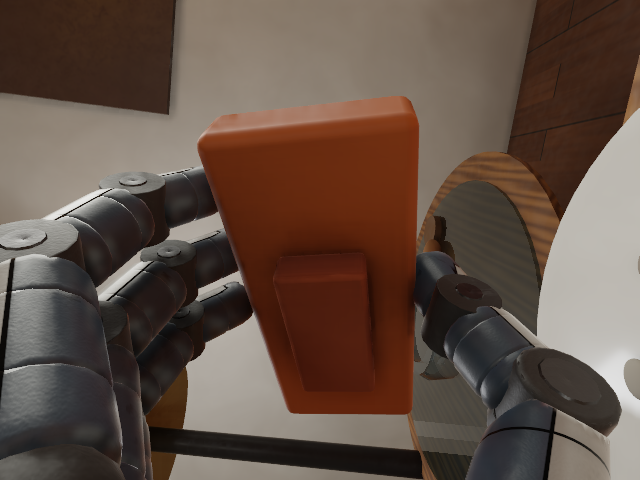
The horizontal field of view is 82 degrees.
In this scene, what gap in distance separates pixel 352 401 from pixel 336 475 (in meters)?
2.314

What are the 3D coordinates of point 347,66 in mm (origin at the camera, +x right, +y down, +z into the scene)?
(131, -825, 1766)

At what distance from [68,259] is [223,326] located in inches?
2.71

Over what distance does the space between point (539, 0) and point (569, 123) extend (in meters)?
0.735

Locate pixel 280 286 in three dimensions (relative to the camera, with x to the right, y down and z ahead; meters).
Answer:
(-0.012, 0.014, 0.111)

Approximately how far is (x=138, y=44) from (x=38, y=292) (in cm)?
200.3

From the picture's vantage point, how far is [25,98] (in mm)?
1757

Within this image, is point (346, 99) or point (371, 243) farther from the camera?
point (346, 99)

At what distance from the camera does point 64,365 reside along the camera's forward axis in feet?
0.157

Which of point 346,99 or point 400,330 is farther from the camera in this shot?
point 346,99

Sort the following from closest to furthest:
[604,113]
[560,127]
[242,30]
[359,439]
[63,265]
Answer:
[63,265] < [604,113] < [560,127] < [242,30] < [359,439]

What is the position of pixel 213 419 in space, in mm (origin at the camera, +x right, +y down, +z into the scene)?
(-583, 983, 2034)

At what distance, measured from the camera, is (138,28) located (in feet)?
5.462

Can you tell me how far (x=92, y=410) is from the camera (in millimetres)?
45

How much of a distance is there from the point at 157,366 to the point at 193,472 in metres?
2.438

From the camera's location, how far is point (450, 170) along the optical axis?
1853mm

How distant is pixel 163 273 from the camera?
104 millimetres

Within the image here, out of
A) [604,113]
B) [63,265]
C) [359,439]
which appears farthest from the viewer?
[359,439]

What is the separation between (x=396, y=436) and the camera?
2075 millimetres

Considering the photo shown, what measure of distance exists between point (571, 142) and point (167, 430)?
1677 mm

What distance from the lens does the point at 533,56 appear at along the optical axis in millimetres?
1711

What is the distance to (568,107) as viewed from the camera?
4.682ft
